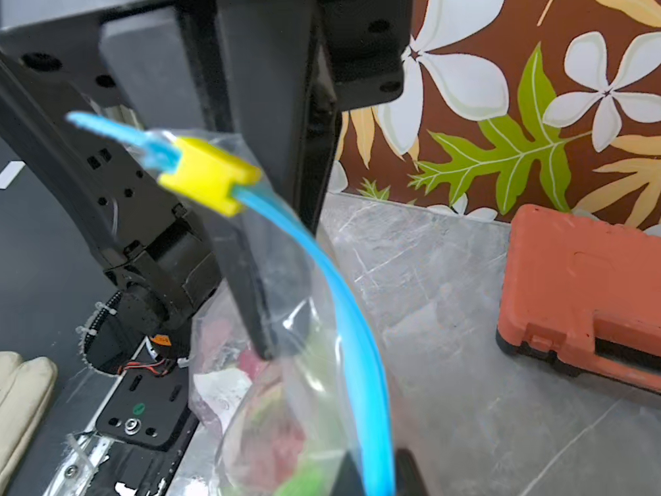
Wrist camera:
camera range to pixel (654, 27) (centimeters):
42.5
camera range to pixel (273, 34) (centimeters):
9.9
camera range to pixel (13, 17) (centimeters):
10.4
